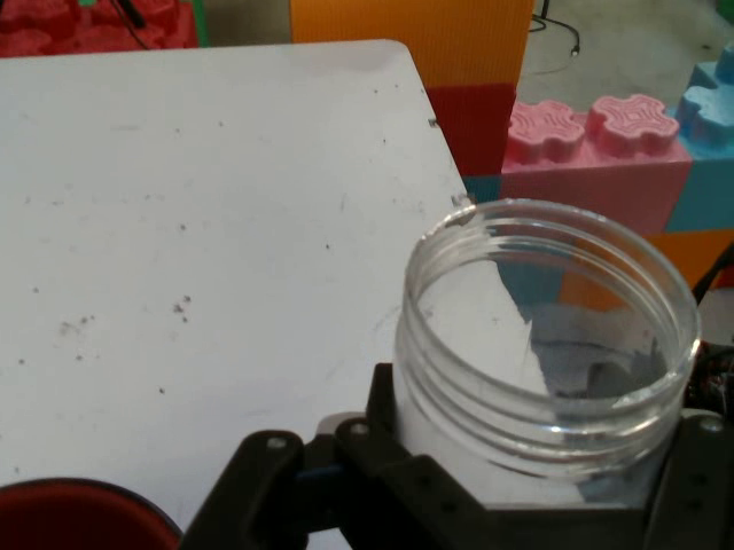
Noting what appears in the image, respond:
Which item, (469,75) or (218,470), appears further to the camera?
(469,75)

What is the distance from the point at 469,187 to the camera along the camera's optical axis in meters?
1.043

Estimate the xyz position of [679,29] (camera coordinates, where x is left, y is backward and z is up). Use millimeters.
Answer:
(-966, -2167, 764)

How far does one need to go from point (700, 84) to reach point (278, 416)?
103.1 cm

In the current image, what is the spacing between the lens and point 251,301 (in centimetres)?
49.2

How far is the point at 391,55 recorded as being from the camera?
0.779 meters

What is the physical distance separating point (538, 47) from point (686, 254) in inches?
42.03

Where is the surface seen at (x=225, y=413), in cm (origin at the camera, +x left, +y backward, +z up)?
(8.6, -42.2, -8.4)

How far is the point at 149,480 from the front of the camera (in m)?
0.388

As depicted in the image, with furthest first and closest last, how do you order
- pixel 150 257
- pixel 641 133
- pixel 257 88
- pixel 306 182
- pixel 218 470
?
1. pixel 641 133
2. pixel 257 88
3. pixel 306 182
4. pixel 150 257
5. pixel 218 470

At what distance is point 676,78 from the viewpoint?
6.351 feet

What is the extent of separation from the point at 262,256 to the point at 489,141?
0.552m

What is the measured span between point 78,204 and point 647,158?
0.830 metres

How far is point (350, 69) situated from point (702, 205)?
677mm

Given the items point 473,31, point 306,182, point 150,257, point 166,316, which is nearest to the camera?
point 166,316

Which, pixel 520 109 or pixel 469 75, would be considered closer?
pixel 469 75

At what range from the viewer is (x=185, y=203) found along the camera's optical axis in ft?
1.891

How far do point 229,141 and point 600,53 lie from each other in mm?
1687

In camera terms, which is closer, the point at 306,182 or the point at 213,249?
the point at 213,249

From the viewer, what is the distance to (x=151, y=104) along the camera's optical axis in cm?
69.3

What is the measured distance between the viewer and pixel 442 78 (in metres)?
0.902

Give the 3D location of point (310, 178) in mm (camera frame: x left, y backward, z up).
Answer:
(50, -606, 85)

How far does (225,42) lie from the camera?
6.667ft
